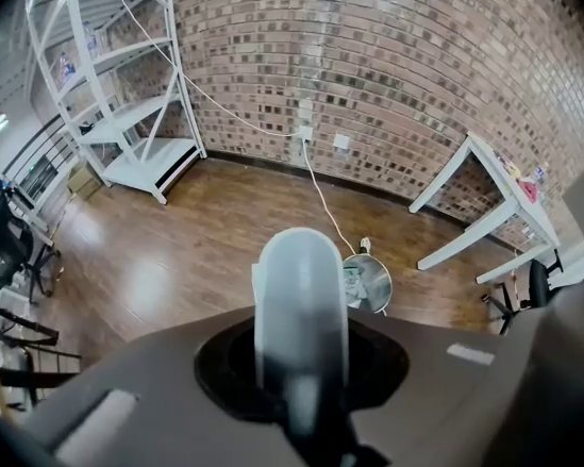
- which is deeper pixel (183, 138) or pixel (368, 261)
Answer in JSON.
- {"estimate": "pixel (183, 138)"}
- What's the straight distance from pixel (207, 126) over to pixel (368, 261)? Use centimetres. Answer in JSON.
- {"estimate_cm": 144.5}
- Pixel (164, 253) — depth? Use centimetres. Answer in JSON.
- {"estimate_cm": 85.9}
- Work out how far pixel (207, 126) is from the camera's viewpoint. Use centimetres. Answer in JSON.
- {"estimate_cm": 104.2}
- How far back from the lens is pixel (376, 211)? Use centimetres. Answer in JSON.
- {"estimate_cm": 113.6}
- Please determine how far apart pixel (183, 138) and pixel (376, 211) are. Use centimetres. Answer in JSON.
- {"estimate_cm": 176.9}
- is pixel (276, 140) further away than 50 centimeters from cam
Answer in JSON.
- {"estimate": true}
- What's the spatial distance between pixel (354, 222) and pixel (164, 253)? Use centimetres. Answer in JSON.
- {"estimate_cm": 125.9}
